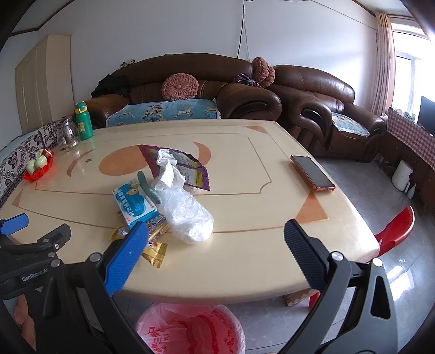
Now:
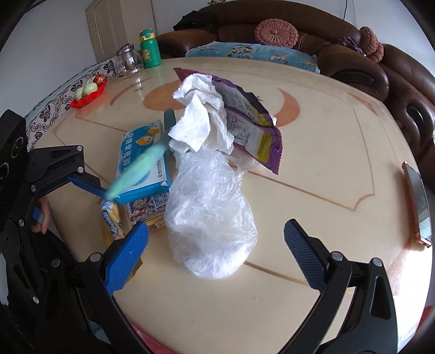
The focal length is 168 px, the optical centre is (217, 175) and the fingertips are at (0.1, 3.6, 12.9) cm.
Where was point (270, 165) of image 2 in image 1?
[204, 186]
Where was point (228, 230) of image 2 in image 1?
[199, 216]
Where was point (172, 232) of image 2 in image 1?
[174, 225]
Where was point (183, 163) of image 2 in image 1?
[166, 194]
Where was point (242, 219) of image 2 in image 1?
[202, 211]
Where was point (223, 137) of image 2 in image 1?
[181, 177]
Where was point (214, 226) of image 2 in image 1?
[192, 217]
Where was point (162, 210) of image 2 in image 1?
[161, 223]
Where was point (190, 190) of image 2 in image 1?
[174, 205]
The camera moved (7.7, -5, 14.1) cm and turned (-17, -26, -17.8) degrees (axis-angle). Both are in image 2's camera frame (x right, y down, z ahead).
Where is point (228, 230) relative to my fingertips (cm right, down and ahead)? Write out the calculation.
In image 1: (199, 216)
Lens distortion: small
With the camera's turn undone = (199, 216) rotated by (17, 26, 17.8) degrees = (272, 171)
Parallax in y = 171 - 230 = -59 px
Pixels from centre = 171 - 175 = -4 px
Depth = (focal length * move down - pixels from centre * move ahead) / parallax = (168 * (-5) - (-4) * 14.1) / (-59) = (-840 - (-56.4)) / (-59) = -783.6 / (-59) = 13.3 cm
Right of the camera ≈ 0.9 cm
Down from the camera ≈ 4.6 cm
From the fingertips = (right, down, depth) - fingertips = (0.9, 4.6, 13.3) - (0.1, 3.6, 12.9) = (0.8, 1.0, 0.4) cm
Between the fingers? yes
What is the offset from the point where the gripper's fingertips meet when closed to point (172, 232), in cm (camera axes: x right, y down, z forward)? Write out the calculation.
In image 1: (174, 225)
Lens distortion: small
With the camera's turn undone = (174, 225) rotated by (17, 26, 17.8) degrees = (246, 170)
Parallax in x = 246 - 172 = 74 px
Pixels from centre = 246 - 217 = 29 px
Depth = (focal length * move right - pixels from centre * move ahead) / parallax = (168 * 7.7 - 29 * 14.1) / 74 = (1293.6 - 408.9) / 74 = 884.7 / 74 = 12.0 cm
Right of the camera ≈ -3.5 cm
Down from the camera ≈ 4.3 cm
From the fingertips = (right, down, depth) - fingertips = (-3.5, 4.3, 12.0) - (0.1, 3.6, 12.9) = (-3.6, 0.7, -0.9) cm
Between the fingers? maybe
